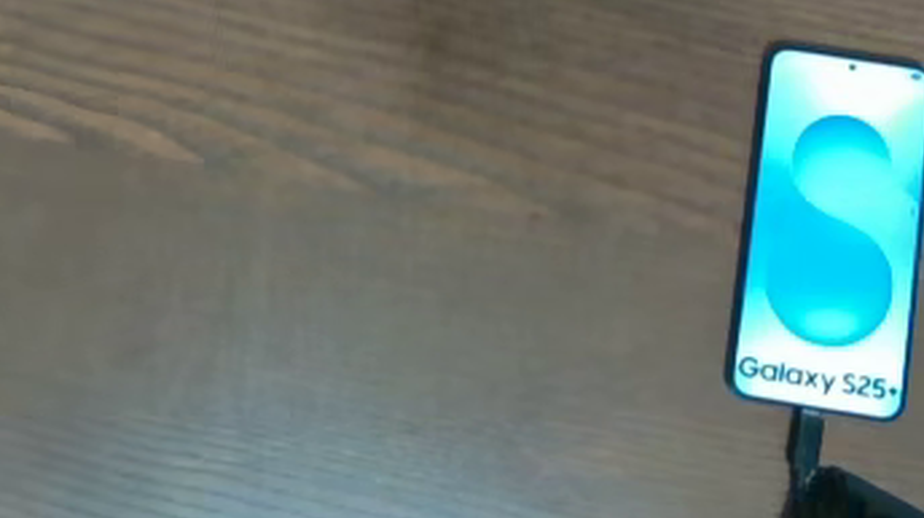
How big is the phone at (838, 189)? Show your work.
Actual span ≈ 15.8 cm
Endpoints: (812, 407), (855, 53)
Span in the image = √((855 − 812)² + (407 − 53)²) = 357 px
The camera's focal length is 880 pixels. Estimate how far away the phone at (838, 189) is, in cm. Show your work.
Depth = focal length × actual span / span in the image = 880 × 15.8 / 357 = 38.9 cm
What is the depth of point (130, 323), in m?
0.385
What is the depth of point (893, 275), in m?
0.374
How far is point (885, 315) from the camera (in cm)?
37.2
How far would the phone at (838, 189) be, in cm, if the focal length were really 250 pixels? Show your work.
Depth = focal length × actual span / span in the image = 250 × 15.8 / 357 = 11.1 cm
